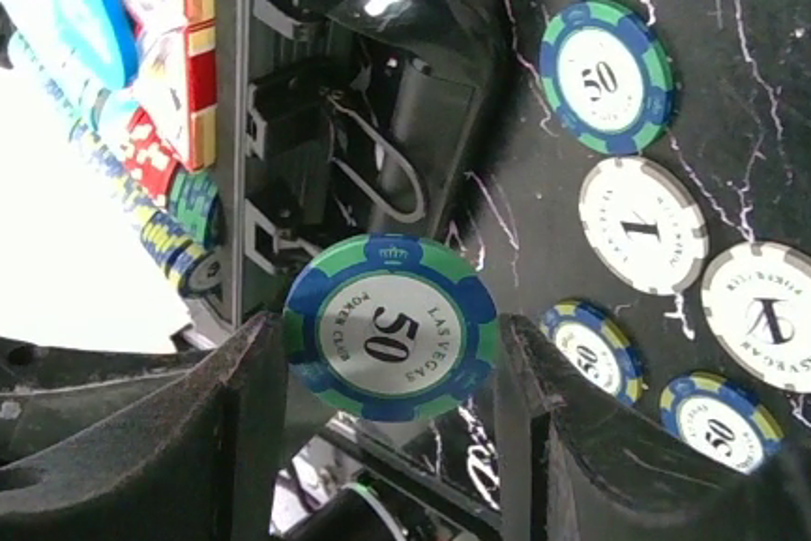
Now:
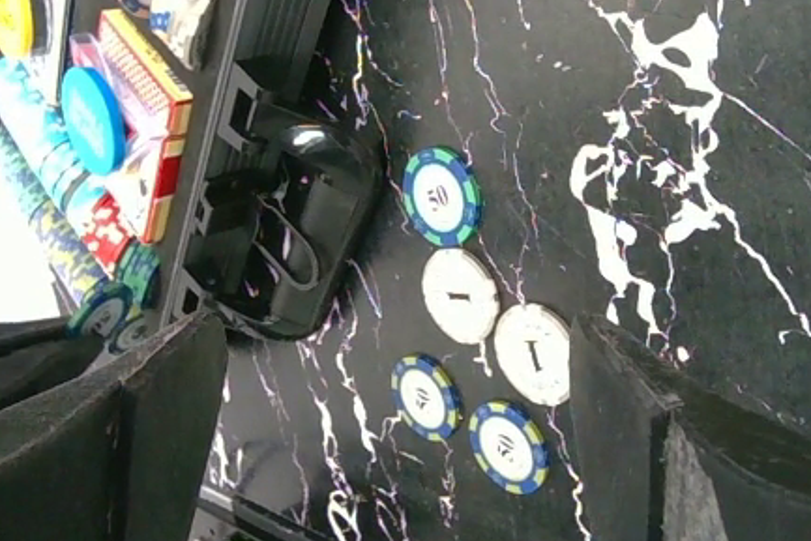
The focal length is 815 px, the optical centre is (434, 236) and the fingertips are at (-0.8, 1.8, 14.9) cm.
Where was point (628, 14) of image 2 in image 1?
out of view
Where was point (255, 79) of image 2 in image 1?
out of view
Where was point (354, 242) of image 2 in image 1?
[473, 148]
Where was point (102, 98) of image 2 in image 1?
out of view
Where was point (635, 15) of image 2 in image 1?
out of view
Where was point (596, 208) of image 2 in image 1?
out of view
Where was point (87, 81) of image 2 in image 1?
out of view
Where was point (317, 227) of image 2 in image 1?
[417, 133]
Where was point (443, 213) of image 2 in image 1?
[609, 104]
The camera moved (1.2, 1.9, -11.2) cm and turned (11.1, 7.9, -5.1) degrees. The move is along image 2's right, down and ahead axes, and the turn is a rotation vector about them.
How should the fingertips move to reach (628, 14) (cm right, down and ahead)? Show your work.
Same point in image 1: out of view, so can't triangulate
Depth by eye ≈ 24.6 cm
Right of the camera = (x - centre x) · depth / focal length = (628 - 434) · 24.6 / 815 = 5.9 cm
Down from the camera = (y - centre y) · depth / focal length = (14 - 236) · 24.6 / 815 = -6.7 cm
Offset = (right, down, depth) - fingertips = (5.9, -6.7, 24.6) - (-0.8, 1.8, 14.9) = (6.7, -8.5, 9.7) cm
Would the fingertips close on that exact spot? no
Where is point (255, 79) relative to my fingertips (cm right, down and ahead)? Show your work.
Same point in image 1: out of view, so can't triangulate
Depth by eye ≈ 31.2 cm
Right of the camera = (x - centre x) · depth / focal length = (255 - 434) · 31.2 / 815 = -6.9 cm
Down from the camera = (y - centre y) · depth / focal length = (79 - 236) · 31.2 / 815 = -6.0 cm
Offset = (right, down, depth) - fingertips = (-6.9, -6.0, 31.2) - (-0.8, 1.8, 14.9) = (-6.1, -7.8, 16.3) cm
Would the fingertips close on that exact spot? no
